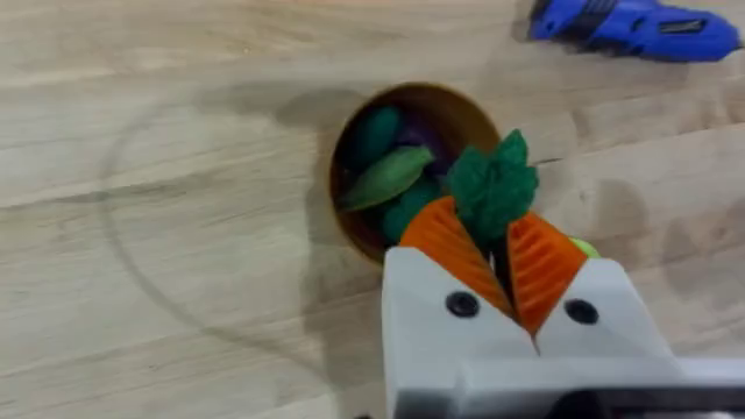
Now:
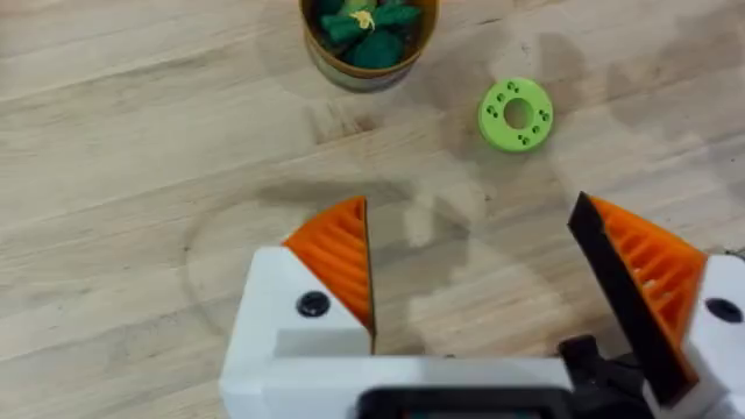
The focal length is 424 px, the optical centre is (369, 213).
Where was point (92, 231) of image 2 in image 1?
out of view
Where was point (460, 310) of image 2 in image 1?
out of view
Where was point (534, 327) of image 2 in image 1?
out of view
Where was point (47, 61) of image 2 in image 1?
out of view
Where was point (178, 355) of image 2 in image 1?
out of view
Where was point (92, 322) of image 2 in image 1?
out of view
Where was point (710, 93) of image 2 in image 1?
out of view
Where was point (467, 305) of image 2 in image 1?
out of view
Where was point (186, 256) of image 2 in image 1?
out of view
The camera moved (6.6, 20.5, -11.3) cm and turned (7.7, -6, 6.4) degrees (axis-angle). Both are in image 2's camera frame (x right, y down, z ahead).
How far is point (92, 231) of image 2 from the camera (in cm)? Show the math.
In image 1: out of view, so can't triangulate
Estimated depth ≈ 44.3 cm
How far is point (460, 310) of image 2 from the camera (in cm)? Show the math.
In image 1: out of view, so can't triangulate
Estimated depth ≈ 46.5 cm
